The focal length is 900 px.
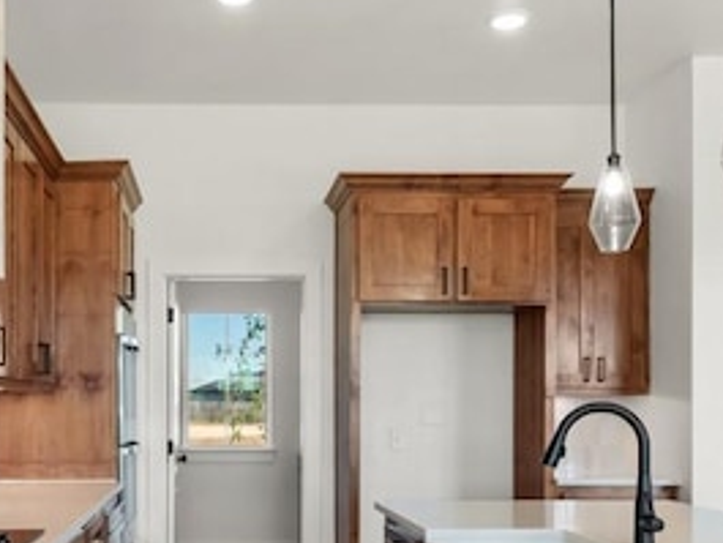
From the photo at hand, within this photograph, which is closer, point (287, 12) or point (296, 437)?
point (287, 12)

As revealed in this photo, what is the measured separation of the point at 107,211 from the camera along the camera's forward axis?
436 cm

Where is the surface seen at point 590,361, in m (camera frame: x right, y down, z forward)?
(1.22, 0.51, 5.14)

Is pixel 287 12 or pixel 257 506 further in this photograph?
pixel 257 506

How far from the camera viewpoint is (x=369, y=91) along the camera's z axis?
5189 mm

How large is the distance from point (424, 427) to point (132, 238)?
2031 millimetres

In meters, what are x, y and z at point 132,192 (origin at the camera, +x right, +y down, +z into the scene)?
(-1.22, -0.42, 4.73)

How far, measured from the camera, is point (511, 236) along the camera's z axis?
494 centimetres

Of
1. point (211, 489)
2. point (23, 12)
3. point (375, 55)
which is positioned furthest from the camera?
point (211, 489)

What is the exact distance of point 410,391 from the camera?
213 inches

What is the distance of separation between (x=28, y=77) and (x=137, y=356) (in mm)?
1600

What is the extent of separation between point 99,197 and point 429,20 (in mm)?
1725

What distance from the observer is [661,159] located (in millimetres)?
5239

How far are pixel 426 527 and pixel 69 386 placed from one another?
2130 mm

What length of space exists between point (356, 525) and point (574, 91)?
267 centimetres

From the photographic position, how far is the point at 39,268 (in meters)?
3.84

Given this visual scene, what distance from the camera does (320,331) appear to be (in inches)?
206

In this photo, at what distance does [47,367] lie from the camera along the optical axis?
3.93 meters

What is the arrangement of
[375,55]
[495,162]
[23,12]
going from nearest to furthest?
[23,12] < [375,55] < [495,162]

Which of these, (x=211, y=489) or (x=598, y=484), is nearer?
(x=598, y=484)

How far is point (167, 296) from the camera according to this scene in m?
5.22

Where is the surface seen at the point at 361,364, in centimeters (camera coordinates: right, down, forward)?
(-1, 54, 518)

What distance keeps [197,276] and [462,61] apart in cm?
182
